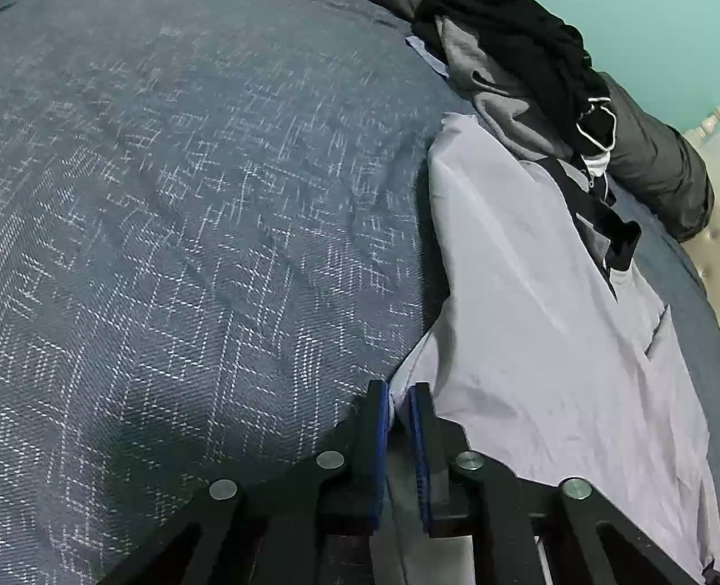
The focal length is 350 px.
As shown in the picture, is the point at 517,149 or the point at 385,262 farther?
the point at 517,149

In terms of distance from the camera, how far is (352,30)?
0.358 m

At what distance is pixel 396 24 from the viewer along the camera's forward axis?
1.512 feet

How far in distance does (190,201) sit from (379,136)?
148 mm

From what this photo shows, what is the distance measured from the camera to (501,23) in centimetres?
37.2

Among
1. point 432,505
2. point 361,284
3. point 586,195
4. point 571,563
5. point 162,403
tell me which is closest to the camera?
point 571,563

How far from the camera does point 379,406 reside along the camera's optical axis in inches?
4.12

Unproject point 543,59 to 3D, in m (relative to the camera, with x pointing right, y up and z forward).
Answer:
(0.241, 0.324, 0.355)

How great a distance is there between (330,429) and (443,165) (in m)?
0.155

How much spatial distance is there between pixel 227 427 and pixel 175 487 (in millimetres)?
27

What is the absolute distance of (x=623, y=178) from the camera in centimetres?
71.1

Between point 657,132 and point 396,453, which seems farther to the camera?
point 657,132

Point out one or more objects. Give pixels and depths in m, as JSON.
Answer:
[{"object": "bed", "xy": [166, 194], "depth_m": 0.130}]

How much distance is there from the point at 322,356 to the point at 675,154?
3.735 feet

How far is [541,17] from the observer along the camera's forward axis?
36.9 centimetres

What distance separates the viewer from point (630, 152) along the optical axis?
0.653 meters

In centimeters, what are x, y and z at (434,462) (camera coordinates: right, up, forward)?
(1.7, -4.1, 7.7)

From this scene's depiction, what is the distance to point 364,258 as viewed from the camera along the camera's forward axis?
16.4 centimetres
